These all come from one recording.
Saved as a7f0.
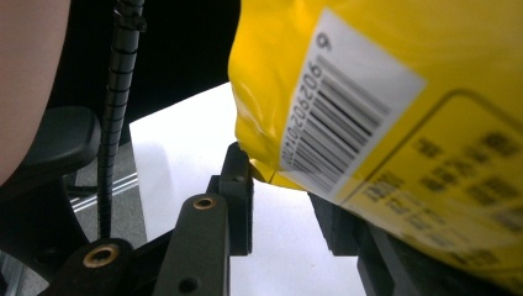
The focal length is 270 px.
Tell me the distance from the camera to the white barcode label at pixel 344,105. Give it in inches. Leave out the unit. 2.0
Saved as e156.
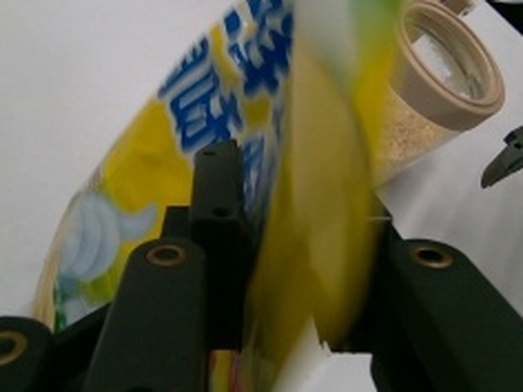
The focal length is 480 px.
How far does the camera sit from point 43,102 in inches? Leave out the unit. 9.0
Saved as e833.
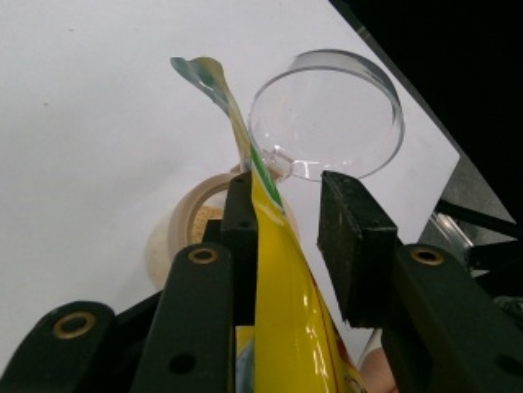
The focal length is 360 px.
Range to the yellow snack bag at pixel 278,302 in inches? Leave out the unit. 3.1
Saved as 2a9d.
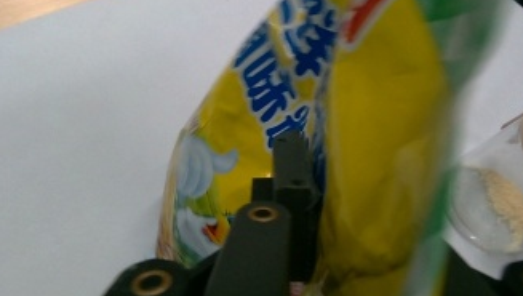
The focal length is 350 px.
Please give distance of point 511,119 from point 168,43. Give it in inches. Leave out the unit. 13.0
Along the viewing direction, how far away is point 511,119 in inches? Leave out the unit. 13.2
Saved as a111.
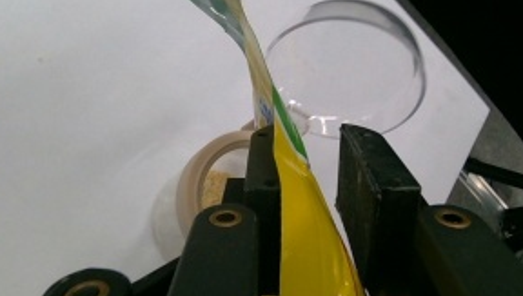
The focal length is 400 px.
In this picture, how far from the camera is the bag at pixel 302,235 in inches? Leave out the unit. 3.2
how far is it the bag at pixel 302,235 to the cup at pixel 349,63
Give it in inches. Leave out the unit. 5.2
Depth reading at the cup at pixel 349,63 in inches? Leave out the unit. 7.7
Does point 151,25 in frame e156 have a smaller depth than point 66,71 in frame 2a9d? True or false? False
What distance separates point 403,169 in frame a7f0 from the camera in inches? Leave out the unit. 1.9
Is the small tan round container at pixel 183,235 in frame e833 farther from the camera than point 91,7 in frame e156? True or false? False
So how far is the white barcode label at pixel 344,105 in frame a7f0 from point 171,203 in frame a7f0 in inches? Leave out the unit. 9.8
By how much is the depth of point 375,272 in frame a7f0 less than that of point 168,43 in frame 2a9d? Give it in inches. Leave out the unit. 8.0
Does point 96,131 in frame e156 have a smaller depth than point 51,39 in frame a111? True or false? True
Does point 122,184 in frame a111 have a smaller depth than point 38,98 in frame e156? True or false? False
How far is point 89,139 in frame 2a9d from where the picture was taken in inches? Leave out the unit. 8.6
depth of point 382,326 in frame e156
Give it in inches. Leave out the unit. 3.1
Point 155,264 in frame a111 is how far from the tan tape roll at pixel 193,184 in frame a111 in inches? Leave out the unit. 3.9
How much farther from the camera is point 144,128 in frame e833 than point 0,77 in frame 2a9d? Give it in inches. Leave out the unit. 2.6
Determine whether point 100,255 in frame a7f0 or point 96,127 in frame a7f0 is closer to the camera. point 100,255 in frame a7f0
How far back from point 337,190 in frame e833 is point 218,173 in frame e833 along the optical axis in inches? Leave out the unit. 8.5
